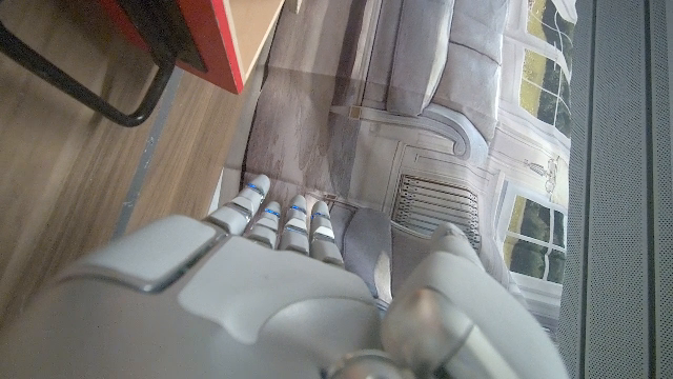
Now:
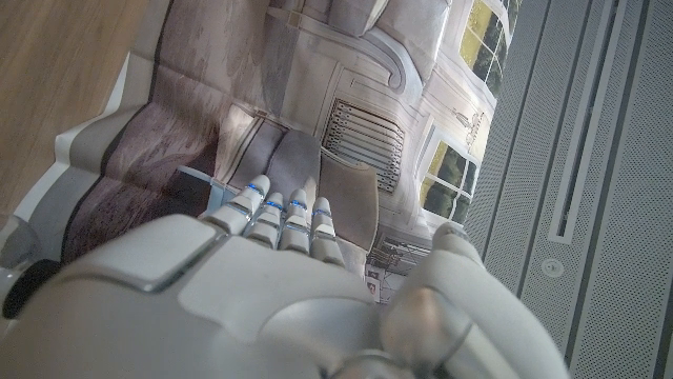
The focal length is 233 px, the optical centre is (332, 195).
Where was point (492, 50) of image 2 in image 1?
[555, 92]
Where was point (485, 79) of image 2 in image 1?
[553, 122]
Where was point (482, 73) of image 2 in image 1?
[548, 117]
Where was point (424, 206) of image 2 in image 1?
[511, 268]
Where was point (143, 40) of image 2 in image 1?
[233, 155]
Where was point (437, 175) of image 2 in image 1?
[520, 232]
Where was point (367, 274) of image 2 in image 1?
hidden
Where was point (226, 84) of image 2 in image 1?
[299, 177]
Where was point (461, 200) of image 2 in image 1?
[553, 256]
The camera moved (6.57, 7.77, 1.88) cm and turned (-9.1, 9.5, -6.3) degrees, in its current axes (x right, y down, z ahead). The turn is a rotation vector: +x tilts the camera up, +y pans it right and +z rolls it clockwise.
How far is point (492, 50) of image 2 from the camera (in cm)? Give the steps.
In image 1: (555, 92)
Lens distortion: small, but non-square pixels can throw off triangulation
Depth: about 62.5 cm
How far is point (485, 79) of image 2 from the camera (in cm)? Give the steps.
In image 1: (553, 122)
Lens distortion: small, but non-square pixels can throw off triangulation
Depth: about 63.1 cm
